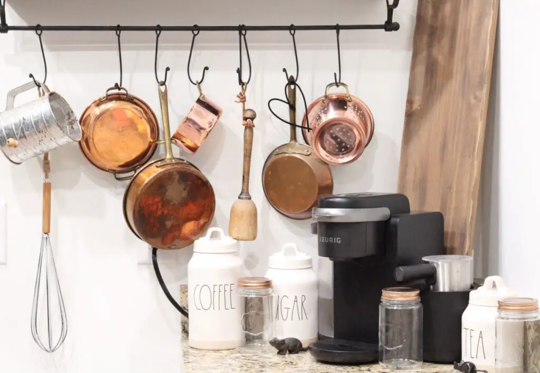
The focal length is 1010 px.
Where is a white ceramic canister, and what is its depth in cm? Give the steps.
Position in the image: (214, 292)
Endpoints: (212, 349), (215, 227)
Span in pixels = sqrt((215 - 212)**2 + (349 - 227)**2) = 122 px
Physical span ~ 23.4 cm
Distance = focal length * physical span / span in pixels = 1010 * 23.4 / 122 = 193.7 cm
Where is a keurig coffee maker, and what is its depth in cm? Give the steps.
Position in the image: (364, 265)
Endpoints: (329, 361), (390, 194)
Span in pixels = sqrt((390 - 329)**2 + (361 - 194)**2) = 178 px
Physical span ~ 32.8 cm
Distance = focal length * physical span / span in pixels = 1010 * 32.8 / 178 = 186.1 cm
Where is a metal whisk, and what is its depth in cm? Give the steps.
Position in the image: (47, 276)
Endpoints: (46, 153), (50, 352)
Span in pixels = sqrt((50 - 46)**2 + (352 - 153)**2) = 199 px
Physical span ~ 40.7 cm
Distance = focal length * physical span / span in pixels = 1010 * 40.7 / 199 = 206.6 cm
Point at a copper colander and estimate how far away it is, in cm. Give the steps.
Position in the image: (338, 127)
Endpoints: (335, 84), (339, 165)
Span in pixels = sqrt((339 - 335)**2 + (165 - 84)**2) = 81 px
Physical span ~ 16.5 cm
Distance = focal length * physical span / span in pixels = 1010 * 16.5 / 81 = 205.7 cm
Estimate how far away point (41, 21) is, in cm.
205.9
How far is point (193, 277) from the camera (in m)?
1.966
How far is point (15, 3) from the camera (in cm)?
204.6
